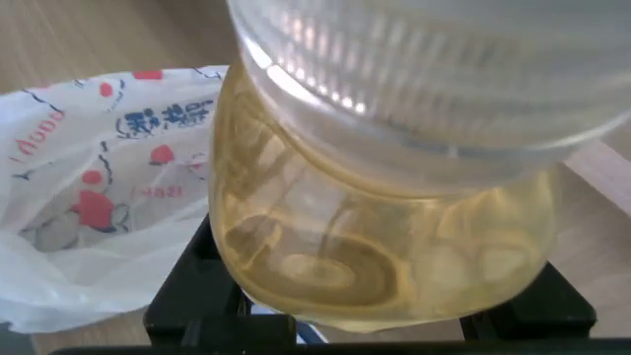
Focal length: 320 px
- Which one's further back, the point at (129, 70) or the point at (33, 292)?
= point at (129, 70)
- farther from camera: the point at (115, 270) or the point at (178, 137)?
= point at (178, 137)
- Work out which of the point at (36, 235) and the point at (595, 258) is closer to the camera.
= point at (36, 235)
